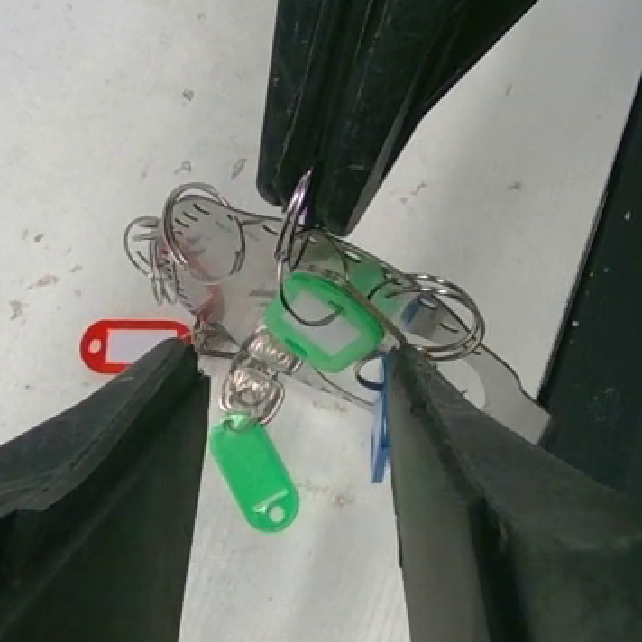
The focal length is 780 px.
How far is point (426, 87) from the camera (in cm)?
13.1
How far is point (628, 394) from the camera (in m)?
0.32
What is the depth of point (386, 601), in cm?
29.6
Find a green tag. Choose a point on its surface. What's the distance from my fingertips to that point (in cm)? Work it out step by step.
Where the fingertips would meet: pixel (289, 356), depth ≈ 14.9 cm
Green tag: pixel (244, 451), depth ≈ 30.8 cm
Forward = object depth - fingertip depth = 30.8 - 14.9 = 15.9 cm
Right of the fingertips ≈ -2.3 cm
Down from the fingertips ≈ 5.6 cm
Straight-line distance = √(forward² + right² + down²) = √(15.9² + (-2.3)² + 5.6²) = 17.0 cm
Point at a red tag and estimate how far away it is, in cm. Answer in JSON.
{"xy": [121, 338], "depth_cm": 32.7}
